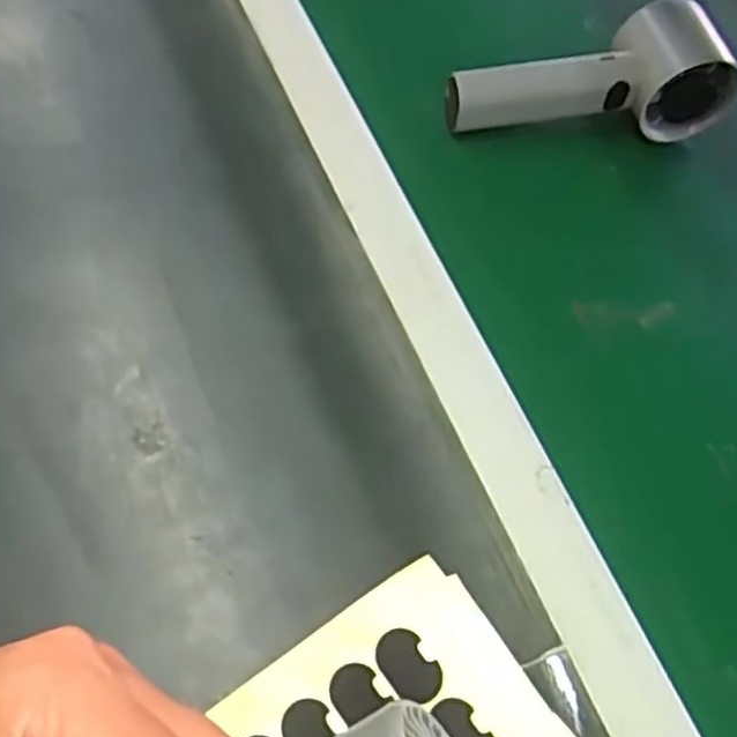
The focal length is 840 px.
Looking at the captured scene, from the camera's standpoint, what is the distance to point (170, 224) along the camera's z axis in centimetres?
43.2

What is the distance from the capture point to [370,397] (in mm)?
387

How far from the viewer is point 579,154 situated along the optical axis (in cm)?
48.2

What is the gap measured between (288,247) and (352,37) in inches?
47.26

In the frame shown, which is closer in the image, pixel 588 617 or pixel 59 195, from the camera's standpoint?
pixel 588 617

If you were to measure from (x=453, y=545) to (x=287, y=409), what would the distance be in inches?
3.85

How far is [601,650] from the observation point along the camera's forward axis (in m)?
0.34

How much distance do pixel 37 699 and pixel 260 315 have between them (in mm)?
259

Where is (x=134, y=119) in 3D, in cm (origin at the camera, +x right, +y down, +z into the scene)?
(-12.7, -13.5, 46.0)

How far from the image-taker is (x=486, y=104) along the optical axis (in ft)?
1.51

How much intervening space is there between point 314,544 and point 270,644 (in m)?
0.04

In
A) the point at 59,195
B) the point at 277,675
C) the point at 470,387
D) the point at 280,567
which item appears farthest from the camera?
the point at 59,195

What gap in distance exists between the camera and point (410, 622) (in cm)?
33.1

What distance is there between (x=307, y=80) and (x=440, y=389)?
209mm

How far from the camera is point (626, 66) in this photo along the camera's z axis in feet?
1.52

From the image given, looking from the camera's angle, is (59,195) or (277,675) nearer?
(277,675)

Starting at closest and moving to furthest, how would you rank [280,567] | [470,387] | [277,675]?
[277,675] → [280,567] → [470,387]

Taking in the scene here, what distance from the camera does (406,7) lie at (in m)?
1.49

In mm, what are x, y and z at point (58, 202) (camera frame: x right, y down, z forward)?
(-160, -85, 436)

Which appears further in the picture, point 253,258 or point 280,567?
point 253,258

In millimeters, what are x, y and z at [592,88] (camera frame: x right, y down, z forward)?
(122, -153, 465)

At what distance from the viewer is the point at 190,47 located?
1.578 ft

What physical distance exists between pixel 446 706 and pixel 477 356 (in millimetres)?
156
